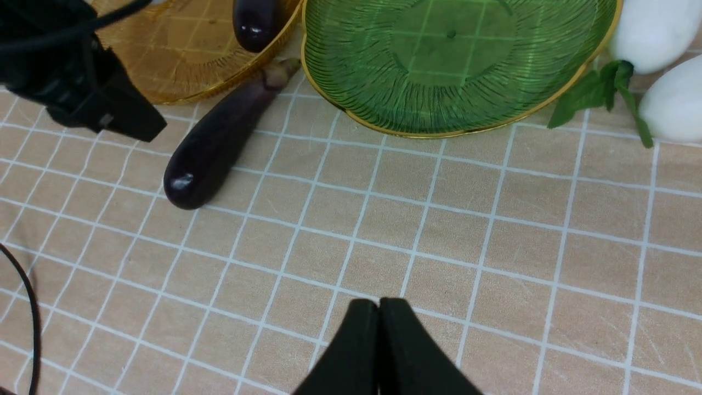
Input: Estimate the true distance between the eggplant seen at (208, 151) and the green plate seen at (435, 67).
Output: 19.4 cm
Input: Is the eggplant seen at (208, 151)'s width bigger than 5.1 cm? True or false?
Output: false
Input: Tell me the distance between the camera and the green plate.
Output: 39.2 cm
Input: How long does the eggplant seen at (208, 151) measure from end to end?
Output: 14.2 cm
